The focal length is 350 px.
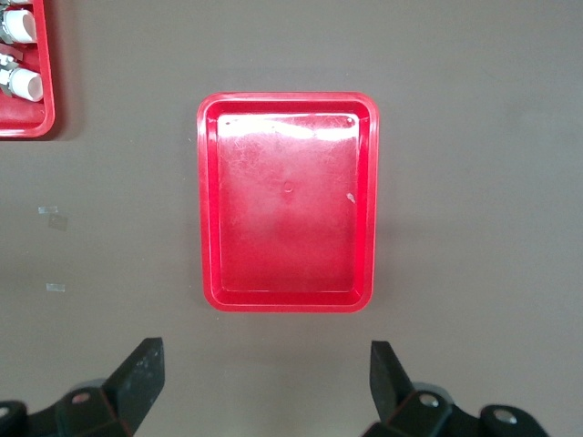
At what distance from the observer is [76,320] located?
59.5 cm

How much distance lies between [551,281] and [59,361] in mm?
841

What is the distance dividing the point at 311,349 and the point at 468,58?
51.8 centimetres

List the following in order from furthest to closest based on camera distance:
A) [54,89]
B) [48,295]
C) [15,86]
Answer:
[48,295] → [54,89] → [15,86]

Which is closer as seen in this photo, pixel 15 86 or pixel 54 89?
pixel 15 86

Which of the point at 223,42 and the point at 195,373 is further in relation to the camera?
the point at 195,373

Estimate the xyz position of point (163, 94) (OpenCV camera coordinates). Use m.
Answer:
(-0.199, -0.192, 0.536)

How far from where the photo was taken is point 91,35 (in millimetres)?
525

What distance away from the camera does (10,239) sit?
576 millimetres

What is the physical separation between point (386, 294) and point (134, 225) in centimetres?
42.6

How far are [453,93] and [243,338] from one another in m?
0.512

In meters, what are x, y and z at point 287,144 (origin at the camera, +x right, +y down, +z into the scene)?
(-0.010, -0.116, 0.543)

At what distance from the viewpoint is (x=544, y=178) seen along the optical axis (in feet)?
1.783

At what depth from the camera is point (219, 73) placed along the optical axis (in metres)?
0.530

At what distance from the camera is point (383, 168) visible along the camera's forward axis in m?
0.546

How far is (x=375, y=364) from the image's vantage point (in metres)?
0.137

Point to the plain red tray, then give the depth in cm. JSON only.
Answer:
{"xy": [288, 218], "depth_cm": 56.0}

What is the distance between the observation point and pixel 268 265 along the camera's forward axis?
1.877 feet
